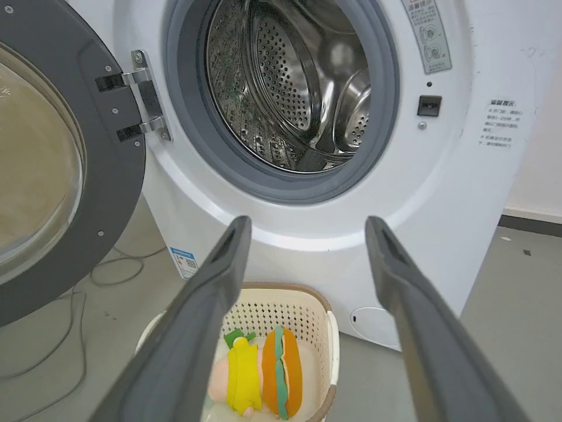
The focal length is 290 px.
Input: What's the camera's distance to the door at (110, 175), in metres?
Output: 0.45
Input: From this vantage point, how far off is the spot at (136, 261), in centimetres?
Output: 89
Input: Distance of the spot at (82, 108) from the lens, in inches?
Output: 16
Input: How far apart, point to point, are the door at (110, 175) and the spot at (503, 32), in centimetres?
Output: 51
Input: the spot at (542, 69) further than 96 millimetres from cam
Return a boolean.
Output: True
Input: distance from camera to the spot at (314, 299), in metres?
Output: 0.52
